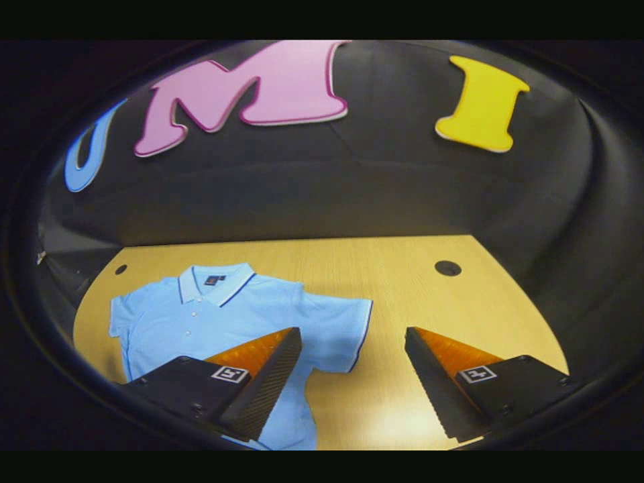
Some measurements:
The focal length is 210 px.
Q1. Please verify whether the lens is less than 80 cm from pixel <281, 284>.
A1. Yes.

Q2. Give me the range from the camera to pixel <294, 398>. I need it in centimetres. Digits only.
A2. 16.1

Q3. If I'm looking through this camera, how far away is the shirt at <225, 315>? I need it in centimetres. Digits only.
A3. 28.2

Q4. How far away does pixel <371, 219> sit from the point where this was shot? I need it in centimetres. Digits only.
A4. 43.9

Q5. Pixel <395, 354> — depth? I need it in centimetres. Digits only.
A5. 20.9

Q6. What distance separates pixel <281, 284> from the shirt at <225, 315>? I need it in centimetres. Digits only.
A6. 12.2

